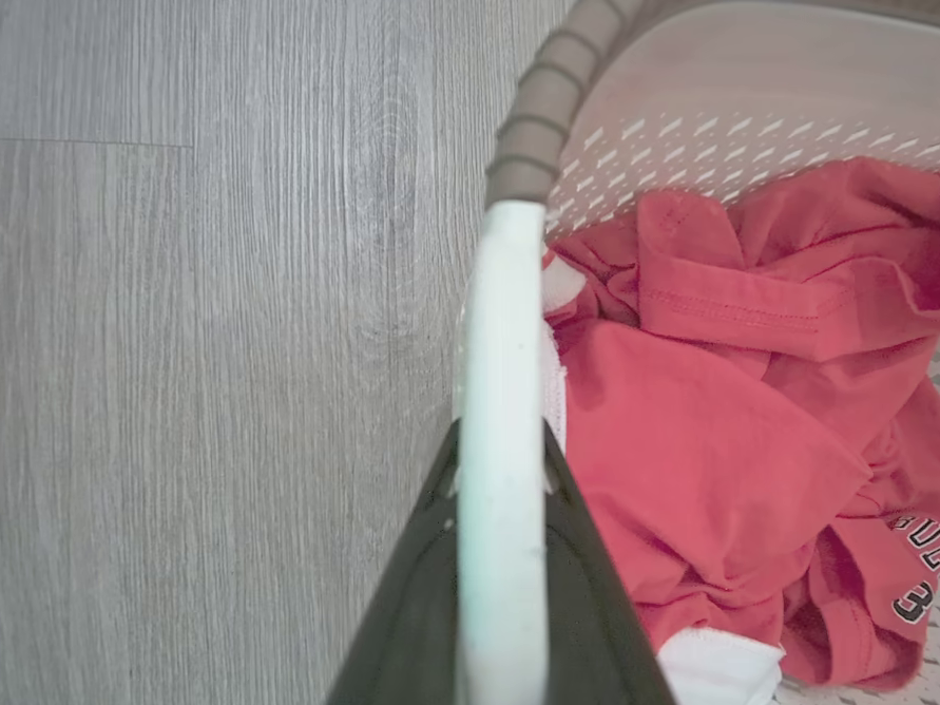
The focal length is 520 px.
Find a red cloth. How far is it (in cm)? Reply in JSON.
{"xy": [764, 446], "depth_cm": 18.1}
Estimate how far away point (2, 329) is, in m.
0.247
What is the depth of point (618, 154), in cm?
16.0
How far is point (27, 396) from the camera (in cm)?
24.7
